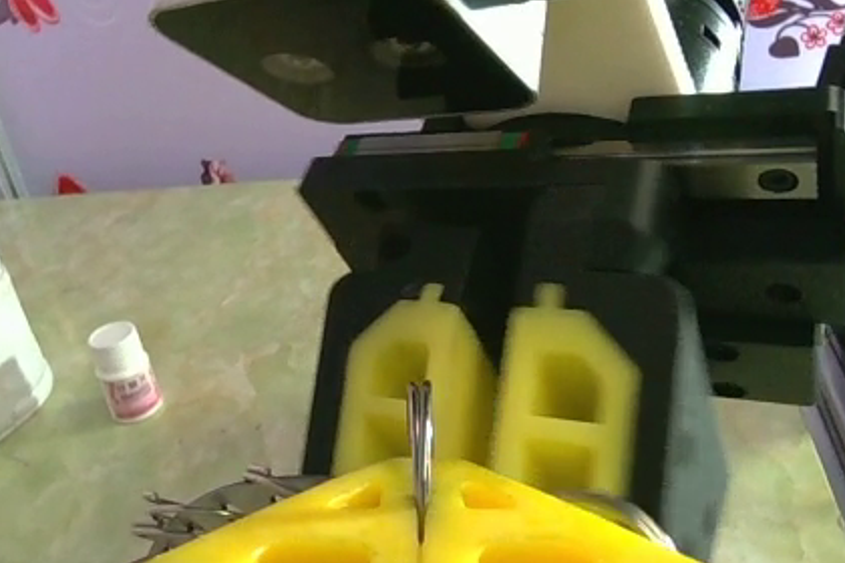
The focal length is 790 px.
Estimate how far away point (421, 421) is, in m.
0.090
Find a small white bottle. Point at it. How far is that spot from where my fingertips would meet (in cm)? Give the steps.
Where the fingertips would meet: at (421, 451), depth ~ 9.5 cm
Small white bottle: at (123, 366), depth ~ 42.3 cm
Forward = object depth - fingertip depth = 42.3 - 9.5 = 32.8 cm
Right of the fingertips ~ -15.6 cm
Down from the fingertips ~ 5.8 cm
Straight-line distance = sqrt(forward**2 + right**2 + down**2) = sqrt(32.8**2 + (-15.6)**2 + 5.8**2) = 36.8 cm
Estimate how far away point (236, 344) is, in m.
0.492
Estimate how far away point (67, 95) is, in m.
0.799
